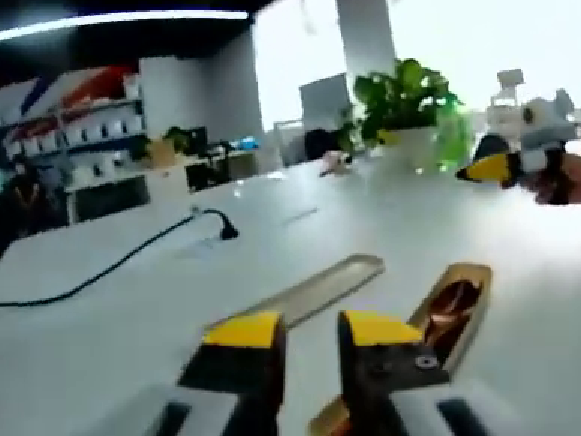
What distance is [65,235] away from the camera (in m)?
0.728

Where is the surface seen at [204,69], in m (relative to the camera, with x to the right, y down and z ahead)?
(-1.584, -2.580, 4.979)

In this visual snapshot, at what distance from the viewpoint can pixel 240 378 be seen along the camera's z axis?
0.078 meters

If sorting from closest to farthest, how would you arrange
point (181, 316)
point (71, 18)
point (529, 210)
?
point (181, 316)
point (529, 210)
point (71, 18)

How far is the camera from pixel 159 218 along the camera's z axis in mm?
804

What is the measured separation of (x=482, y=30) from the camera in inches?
69.51

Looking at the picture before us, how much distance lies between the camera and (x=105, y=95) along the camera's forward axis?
4030 millimetres

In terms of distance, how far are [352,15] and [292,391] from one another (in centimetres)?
326.1

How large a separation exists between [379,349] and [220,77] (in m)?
5.343

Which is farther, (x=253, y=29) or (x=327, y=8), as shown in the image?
(x=253, y=29)

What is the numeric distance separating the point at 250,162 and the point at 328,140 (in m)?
1.666

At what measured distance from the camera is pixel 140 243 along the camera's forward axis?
0.606 m

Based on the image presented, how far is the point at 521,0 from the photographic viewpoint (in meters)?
1.396

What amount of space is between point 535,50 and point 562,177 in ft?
7.255

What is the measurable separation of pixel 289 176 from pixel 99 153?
162.18 inches

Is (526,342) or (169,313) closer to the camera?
(526,342)

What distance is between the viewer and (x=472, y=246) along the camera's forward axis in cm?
37.3

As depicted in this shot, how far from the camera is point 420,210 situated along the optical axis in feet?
1.830

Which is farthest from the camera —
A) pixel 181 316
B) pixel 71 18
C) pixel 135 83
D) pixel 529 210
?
pixel 135 83

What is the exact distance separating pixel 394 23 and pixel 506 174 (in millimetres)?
2762

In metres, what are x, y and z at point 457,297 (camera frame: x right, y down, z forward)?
(0.142, 0.073, 0.238)

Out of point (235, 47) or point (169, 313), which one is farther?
point (235, 47)

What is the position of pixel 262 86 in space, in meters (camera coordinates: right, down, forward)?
(-0.407, -1.817, 4.073)
